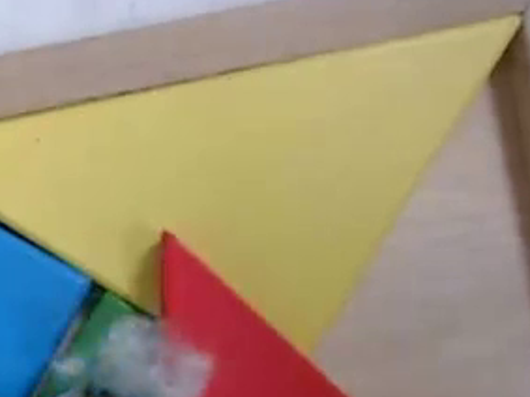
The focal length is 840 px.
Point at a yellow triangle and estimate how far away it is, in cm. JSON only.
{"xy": [281, 169], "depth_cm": 12.9}
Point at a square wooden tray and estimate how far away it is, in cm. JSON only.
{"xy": [493, 319], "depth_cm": 13.5}
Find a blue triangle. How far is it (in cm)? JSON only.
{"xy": [2, 300], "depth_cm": 12.6}
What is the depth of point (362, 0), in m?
0.130
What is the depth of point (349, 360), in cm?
13.4
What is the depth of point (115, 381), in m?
0.120
